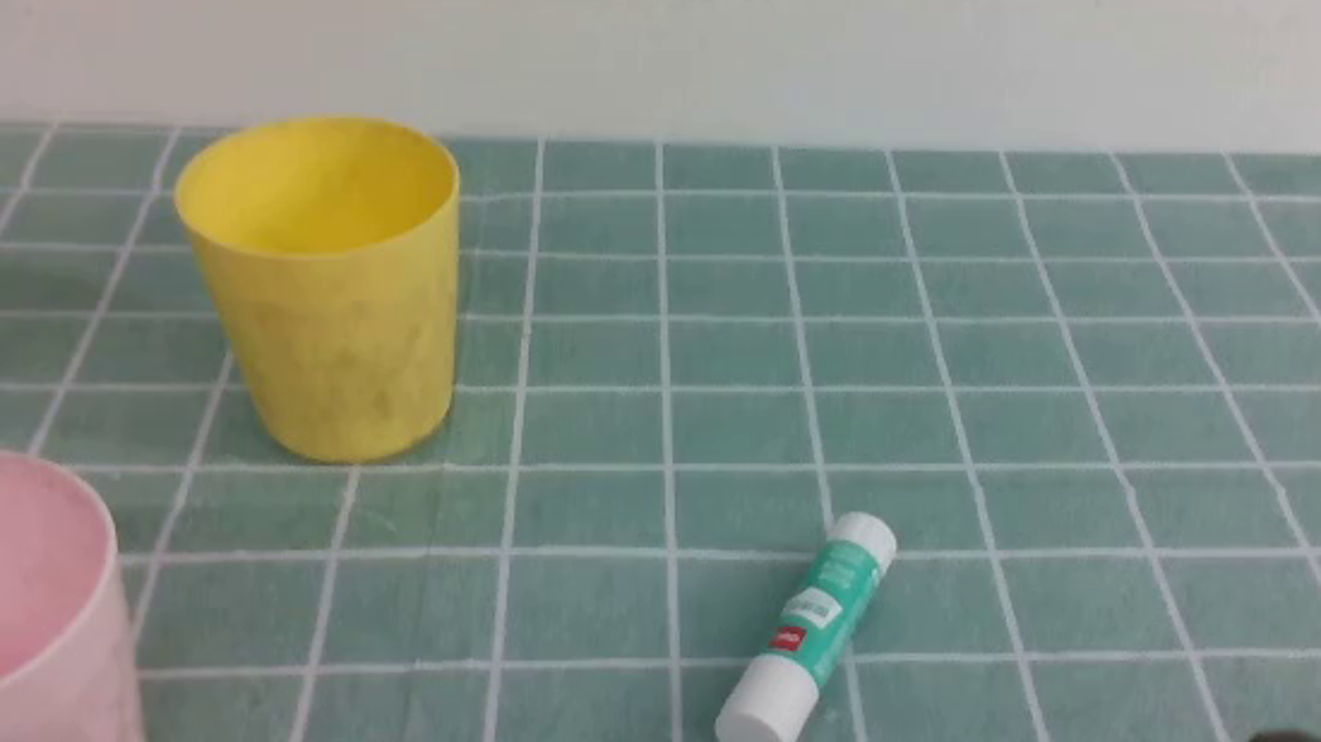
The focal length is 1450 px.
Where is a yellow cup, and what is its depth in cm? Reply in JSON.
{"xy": [323, 222], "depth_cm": 48.4}
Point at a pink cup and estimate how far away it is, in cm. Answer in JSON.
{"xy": [73, 728], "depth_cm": 32.1}
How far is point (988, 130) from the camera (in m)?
0.66
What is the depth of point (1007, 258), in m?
0.58
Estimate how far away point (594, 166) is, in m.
0.61
